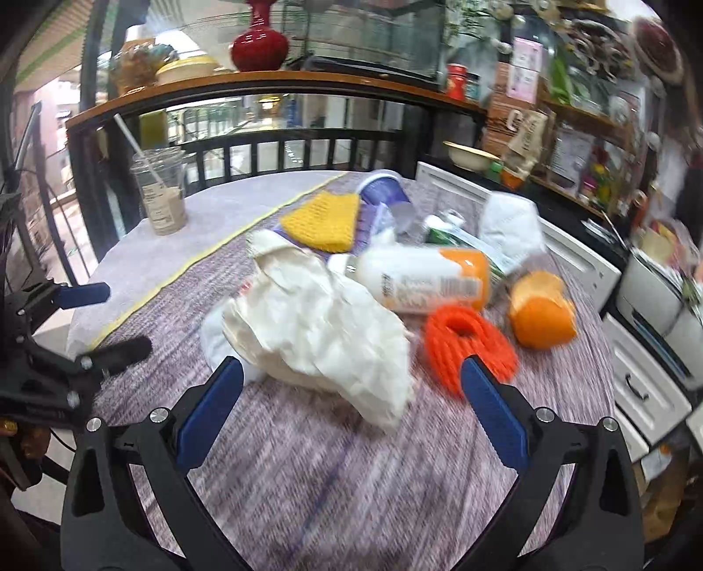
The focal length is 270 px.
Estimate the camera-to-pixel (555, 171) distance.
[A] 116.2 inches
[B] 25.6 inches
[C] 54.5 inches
[B]
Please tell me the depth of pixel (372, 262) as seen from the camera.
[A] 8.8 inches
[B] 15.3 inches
[A]
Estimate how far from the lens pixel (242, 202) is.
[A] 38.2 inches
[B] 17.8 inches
[B]
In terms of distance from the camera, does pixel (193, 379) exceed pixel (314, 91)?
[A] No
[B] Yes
[A]
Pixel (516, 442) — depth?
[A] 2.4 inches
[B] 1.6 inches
[A]
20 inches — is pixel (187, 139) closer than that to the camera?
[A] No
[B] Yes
[A]
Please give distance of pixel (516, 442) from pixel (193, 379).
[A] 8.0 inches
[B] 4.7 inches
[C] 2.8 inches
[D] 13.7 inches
[A]
